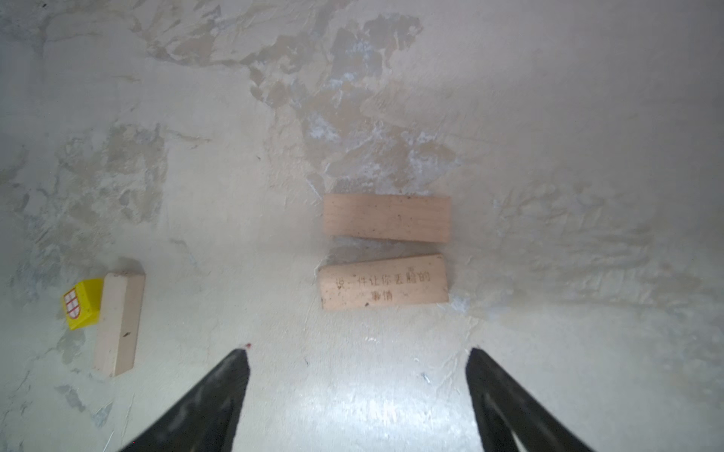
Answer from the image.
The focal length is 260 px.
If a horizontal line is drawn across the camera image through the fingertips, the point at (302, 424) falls below it.
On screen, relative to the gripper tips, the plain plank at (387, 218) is higher.
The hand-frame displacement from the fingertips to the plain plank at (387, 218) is 1.9 centimetres right, 2.2 centimetres up and 7.3 centimetres forward.
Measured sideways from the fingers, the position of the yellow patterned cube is 22.2 centimetres left.
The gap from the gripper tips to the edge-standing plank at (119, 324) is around 21.7 centimetres.
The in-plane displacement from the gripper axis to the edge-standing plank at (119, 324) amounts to 18.6 centimetres left and 7.1 centimetres down.
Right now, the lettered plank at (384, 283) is 5.8 centimetres from the gripper tips.
